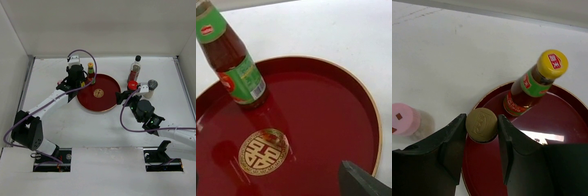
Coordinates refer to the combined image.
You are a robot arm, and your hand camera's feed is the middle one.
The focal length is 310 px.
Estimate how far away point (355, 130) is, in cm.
37.6
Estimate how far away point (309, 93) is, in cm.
43.7
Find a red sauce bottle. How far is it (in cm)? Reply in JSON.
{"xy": [225, 44], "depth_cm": 37.1}
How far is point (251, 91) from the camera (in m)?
0.43
